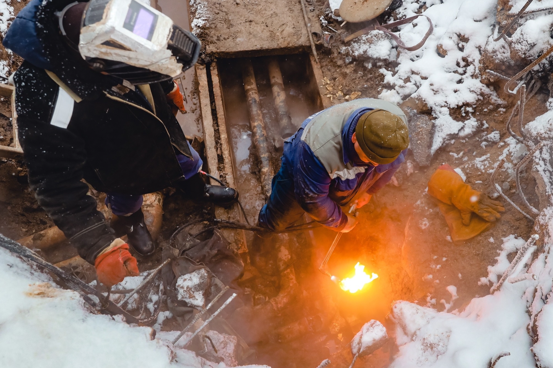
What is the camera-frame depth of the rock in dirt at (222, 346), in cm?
230.5
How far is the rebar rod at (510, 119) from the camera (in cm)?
265.8
